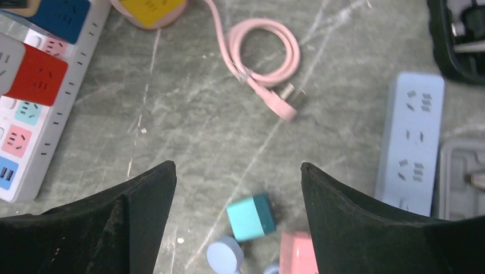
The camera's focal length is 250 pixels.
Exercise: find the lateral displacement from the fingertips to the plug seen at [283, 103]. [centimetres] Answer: right by 4.4 cm
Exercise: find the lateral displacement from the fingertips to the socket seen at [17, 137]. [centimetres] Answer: left by 28.2 cm
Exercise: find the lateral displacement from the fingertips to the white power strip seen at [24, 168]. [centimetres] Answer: left by 26.8 cm
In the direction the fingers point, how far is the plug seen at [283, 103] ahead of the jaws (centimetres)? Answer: 11.0 cm
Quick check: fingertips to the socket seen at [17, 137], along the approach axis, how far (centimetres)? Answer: 11.4 cm
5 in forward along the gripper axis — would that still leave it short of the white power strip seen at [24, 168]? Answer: no
